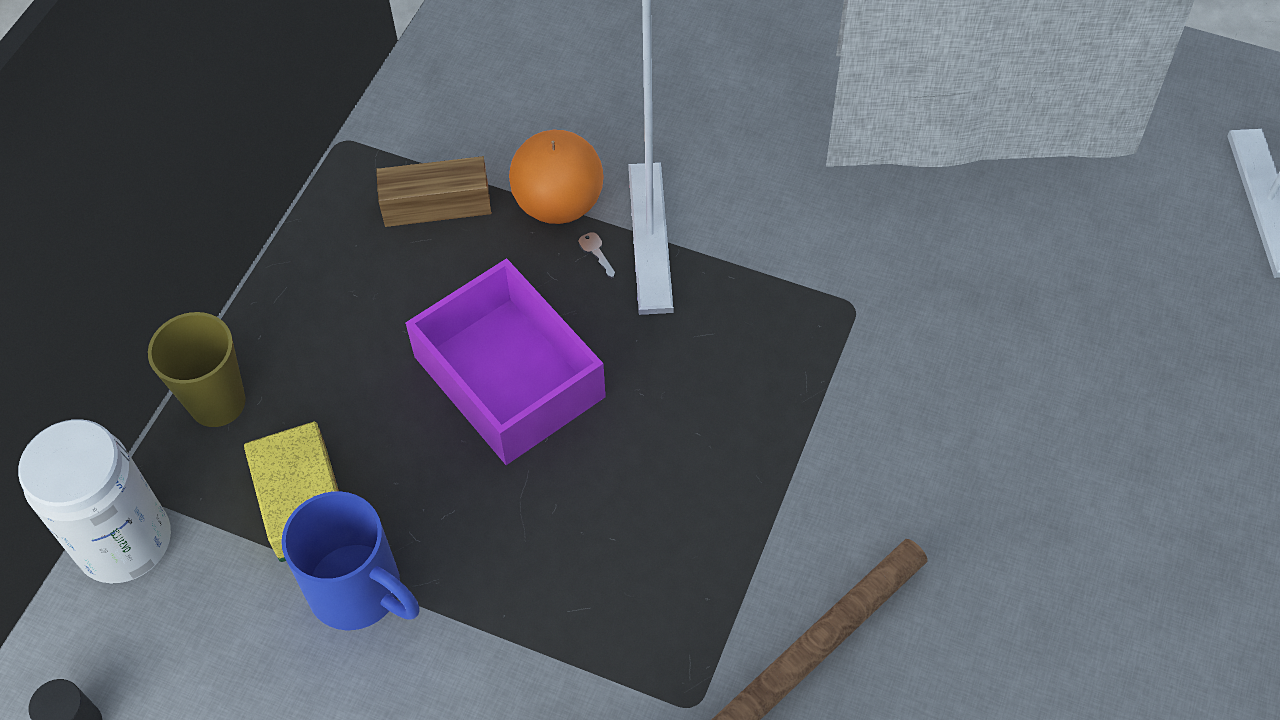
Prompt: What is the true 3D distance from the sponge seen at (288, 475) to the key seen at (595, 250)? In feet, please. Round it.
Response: About 1 ft.

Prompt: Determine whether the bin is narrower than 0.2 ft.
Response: No.

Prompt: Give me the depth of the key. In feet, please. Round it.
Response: About 5 ft.

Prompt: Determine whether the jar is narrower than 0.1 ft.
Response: No.

